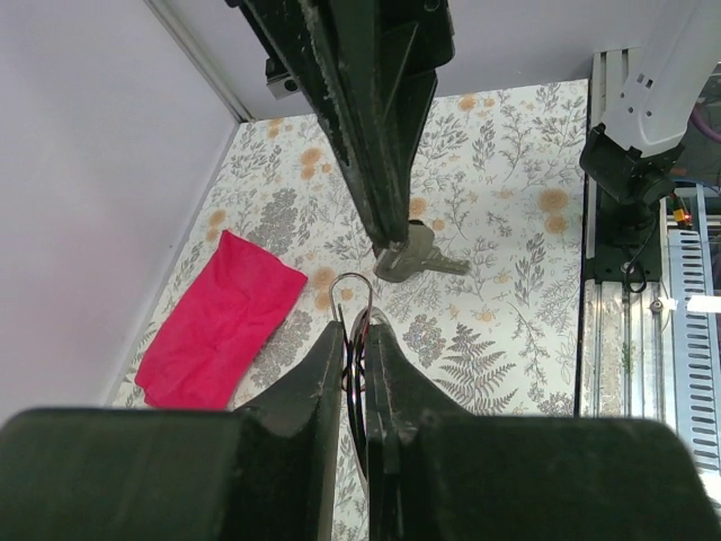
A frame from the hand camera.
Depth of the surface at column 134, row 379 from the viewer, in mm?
roughly 711 millimeters
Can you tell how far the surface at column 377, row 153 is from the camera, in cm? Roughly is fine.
roughly 13 centimeters
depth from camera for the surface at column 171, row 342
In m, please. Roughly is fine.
roughly 0.72 meters
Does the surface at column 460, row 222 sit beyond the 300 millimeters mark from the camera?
yes
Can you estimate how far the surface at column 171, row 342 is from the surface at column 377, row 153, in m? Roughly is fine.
roughly 0.68 meters
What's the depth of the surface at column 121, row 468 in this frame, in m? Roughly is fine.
roughly 0.03 meters
